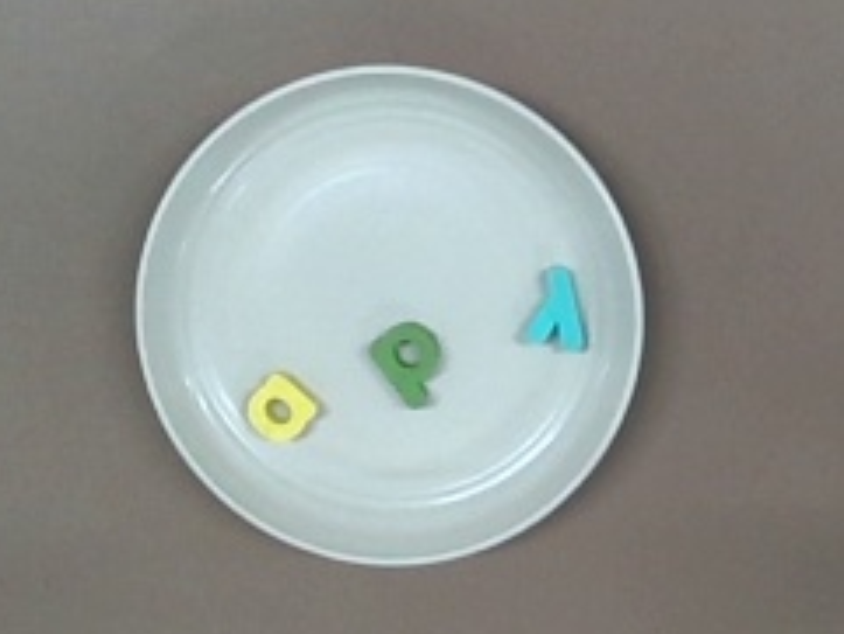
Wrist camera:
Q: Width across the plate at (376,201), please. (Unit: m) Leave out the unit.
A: 0.197
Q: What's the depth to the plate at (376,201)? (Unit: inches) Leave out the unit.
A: 21.3
